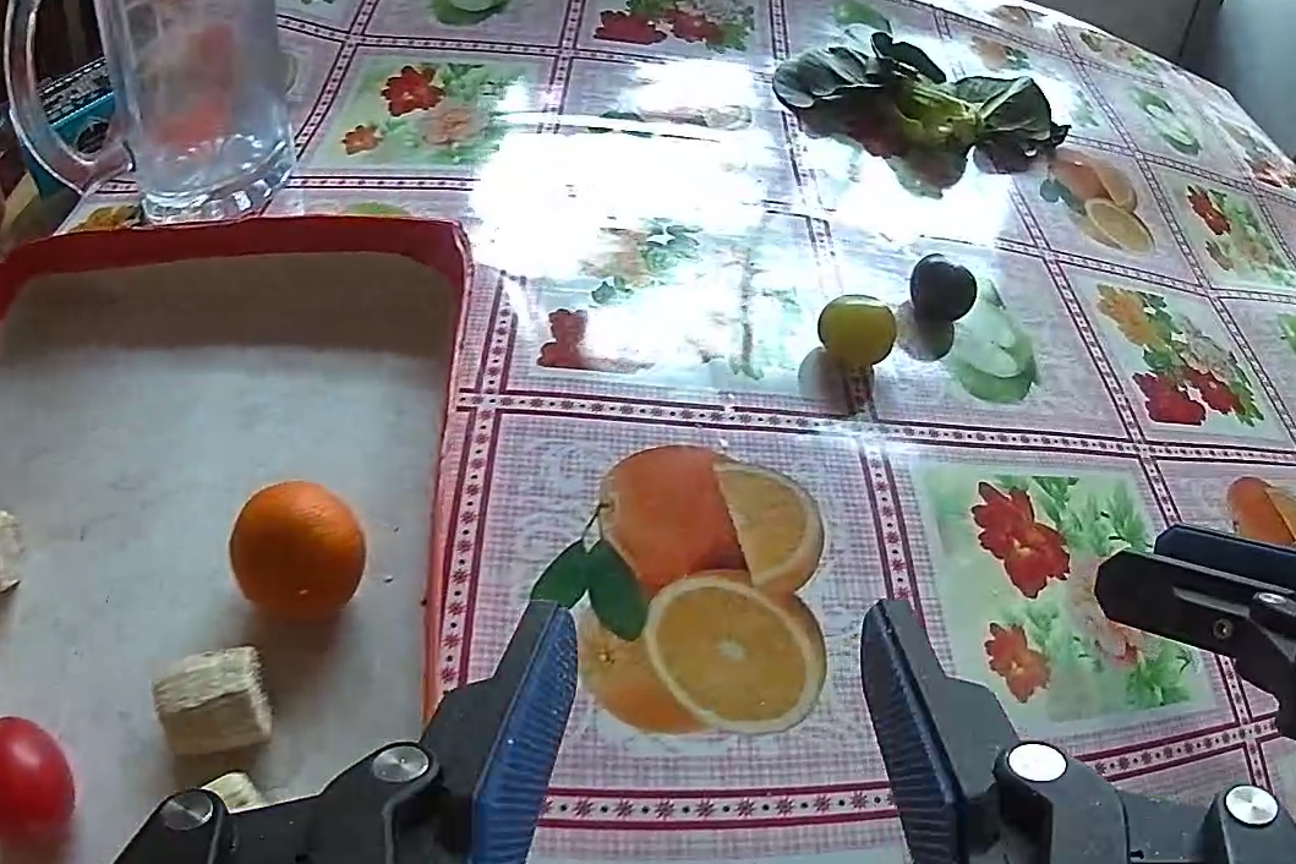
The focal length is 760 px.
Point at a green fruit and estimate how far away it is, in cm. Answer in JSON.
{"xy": [859, 331], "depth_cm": 25.5}
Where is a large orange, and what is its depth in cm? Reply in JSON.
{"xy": [295, 540], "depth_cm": 15.4}
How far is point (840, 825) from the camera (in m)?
0.163
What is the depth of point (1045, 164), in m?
0.404
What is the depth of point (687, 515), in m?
0.216
